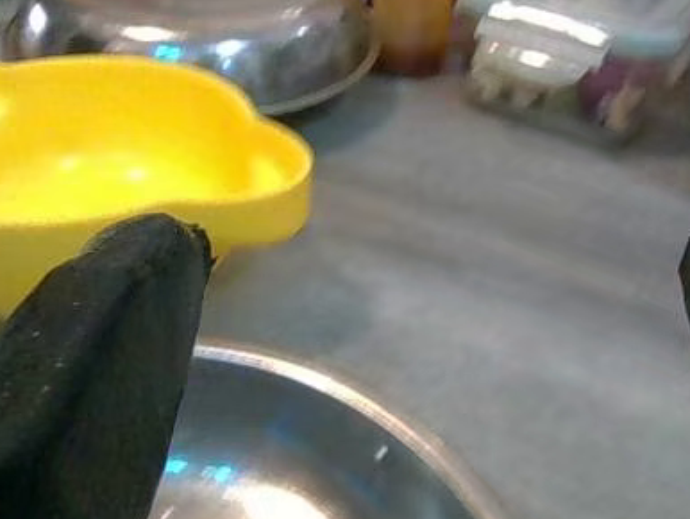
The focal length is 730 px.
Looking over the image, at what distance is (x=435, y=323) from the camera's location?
0.743 ft

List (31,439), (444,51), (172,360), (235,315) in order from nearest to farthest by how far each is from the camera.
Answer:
(31,439), (172,360), (235,315), (444,51)

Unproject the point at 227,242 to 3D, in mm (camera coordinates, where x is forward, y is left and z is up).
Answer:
(197, 31, 5)

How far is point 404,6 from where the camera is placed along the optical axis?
36.7 cm

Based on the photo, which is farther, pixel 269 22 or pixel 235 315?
pixel 269 22

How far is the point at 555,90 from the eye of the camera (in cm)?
33.0

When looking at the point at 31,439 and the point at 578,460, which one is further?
the point at 578,460

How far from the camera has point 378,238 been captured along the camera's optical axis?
260 millimetres

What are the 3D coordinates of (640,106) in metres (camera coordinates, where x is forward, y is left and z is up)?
(0.321, -0.136, 0.070)

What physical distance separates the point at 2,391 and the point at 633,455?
0.167 m

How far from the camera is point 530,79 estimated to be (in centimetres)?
33.4

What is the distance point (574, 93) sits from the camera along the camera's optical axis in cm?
32.7

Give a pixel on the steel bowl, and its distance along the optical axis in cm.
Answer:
(299, 518), 15.7 cm

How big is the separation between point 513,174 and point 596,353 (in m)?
0.103

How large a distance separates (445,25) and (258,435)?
278 mm

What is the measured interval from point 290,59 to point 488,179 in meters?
0.099

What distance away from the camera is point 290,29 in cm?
30.6

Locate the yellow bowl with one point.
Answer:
(67, 169)

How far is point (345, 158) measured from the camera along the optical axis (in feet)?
1.000
